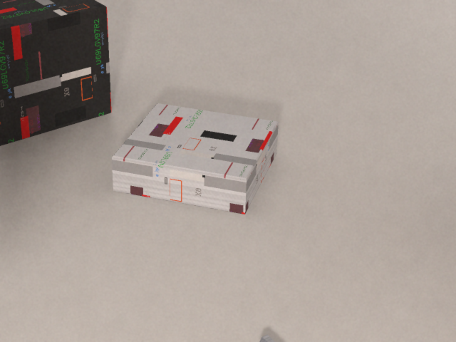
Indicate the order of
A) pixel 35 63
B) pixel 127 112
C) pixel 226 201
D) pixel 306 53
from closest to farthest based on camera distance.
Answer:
pixel 226 201
pixel 35 63
pixel 127 112
pixel 306 53

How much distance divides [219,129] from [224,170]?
5.2 cm

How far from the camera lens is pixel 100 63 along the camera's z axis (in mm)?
628

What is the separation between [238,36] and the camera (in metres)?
0.782

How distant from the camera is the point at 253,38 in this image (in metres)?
0.779

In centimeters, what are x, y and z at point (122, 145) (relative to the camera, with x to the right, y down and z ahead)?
(-6.4, -1.5, 55.9)

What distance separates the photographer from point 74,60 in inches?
24.16

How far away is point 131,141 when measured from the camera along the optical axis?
22.20 inches

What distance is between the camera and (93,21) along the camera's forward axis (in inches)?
24.02

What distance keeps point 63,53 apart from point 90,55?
0.069ft

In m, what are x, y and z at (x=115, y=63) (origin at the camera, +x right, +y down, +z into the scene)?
(-0.089, -0.085, 0.728)

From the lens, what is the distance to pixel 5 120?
0.600 meters

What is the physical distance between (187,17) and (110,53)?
104 mm

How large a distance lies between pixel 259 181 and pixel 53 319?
0.167 metres

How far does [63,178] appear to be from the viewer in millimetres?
572

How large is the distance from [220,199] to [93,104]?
0.146 metres

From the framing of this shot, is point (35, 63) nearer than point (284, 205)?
No

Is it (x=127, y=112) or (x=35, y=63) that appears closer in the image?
(x=35, y=63)

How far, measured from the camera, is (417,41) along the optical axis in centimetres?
78.2

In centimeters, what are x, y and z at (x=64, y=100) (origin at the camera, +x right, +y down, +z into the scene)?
(-11.0, -4.8, 62.2)

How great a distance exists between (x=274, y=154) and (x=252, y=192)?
55 millimetres

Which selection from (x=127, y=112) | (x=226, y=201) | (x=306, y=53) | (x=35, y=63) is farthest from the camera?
(x=306, y=53)

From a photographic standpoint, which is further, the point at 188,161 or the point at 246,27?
the point at 246,27
